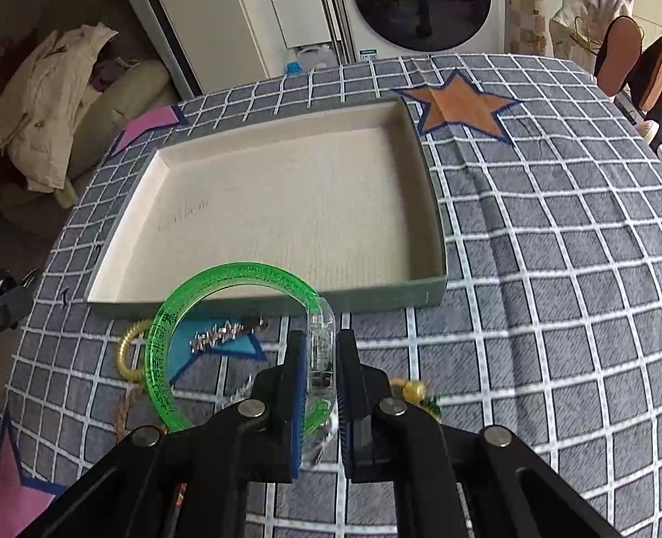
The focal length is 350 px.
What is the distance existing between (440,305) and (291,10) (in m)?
1.29

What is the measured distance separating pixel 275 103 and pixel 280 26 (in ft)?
3.26

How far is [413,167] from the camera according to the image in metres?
0.28

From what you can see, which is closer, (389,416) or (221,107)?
(389,416)

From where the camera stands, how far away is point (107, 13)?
832 mm

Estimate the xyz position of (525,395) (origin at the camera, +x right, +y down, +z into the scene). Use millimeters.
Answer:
(118, 77, 176)

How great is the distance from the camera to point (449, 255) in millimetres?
240

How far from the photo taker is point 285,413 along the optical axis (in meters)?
0.07

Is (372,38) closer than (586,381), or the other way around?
(586,381)

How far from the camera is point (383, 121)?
32.6 cm

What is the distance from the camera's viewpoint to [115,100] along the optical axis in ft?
2.60

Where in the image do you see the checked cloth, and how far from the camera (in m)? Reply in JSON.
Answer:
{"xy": [551, 265], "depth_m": 0.216}

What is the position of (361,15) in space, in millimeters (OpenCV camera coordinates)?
(119, -901, 982)

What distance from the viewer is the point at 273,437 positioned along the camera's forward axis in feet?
0.23

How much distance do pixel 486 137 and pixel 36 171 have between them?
1.20 m

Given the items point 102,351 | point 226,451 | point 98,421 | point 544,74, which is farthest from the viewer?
point 544,74

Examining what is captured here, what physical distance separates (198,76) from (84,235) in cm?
90.1

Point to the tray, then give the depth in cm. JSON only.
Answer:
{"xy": [433, 230], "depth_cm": 22.8}

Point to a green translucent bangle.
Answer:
[226, 275]

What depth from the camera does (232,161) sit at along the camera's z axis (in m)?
0.35

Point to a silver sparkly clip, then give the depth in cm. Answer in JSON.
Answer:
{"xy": [226, 332], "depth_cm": 23.4}
